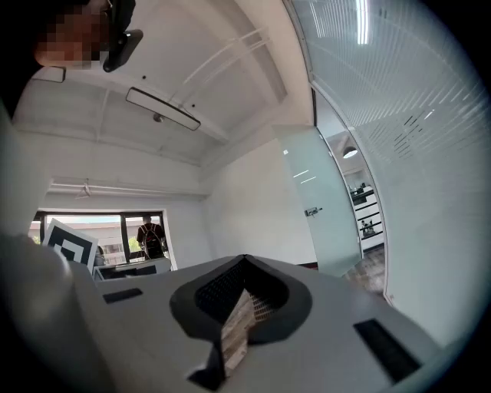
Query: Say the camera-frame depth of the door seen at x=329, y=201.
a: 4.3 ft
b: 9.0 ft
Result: a
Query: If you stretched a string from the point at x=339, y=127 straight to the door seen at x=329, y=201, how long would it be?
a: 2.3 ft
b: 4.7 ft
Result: b
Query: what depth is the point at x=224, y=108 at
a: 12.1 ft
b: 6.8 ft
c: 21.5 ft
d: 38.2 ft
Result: b
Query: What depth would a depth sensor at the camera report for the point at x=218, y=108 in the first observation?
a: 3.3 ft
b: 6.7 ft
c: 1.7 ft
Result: b
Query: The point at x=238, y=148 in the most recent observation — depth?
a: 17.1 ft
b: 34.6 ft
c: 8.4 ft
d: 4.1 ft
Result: c
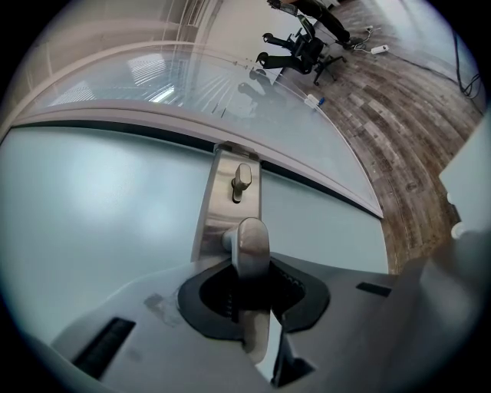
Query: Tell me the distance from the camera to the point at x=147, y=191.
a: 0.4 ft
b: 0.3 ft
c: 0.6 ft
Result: a
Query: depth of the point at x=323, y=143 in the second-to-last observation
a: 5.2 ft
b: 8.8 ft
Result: a
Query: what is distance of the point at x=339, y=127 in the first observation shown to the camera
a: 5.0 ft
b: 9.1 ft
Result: a
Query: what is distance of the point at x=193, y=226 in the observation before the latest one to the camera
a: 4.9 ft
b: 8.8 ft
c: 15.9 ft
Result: b
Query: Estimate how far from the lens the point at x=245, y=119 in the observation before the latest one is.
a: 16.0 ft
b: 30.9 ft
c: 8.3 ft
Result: c
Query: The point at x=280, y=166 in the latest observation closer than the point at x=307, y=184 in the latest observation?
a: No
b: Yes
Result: b
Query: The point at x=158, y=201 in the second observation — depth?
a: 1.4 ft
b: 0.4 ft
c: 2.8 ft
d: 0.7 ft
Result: b
